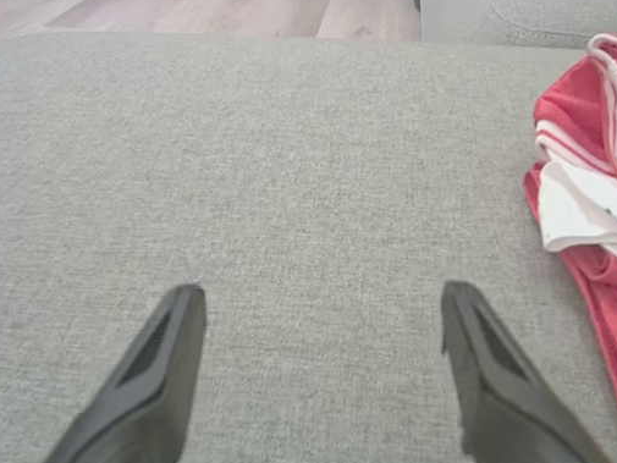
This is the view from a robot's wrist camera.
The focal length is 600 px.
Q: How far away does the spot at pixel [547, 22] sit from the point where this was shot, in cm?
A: about 58.6 cm
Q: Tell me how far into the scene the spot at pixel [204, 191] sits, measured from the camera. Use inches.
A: about 9.5 in
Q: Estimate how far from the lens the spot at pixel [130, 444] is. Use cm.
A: about 7.3 cm
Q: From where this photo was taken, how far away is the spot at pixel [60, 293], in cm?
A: about 19.9 cm
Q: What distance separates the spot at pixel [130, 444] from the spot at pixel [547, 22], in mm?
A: about 618 mm
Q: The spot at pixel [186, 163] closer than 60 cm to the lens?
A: yes
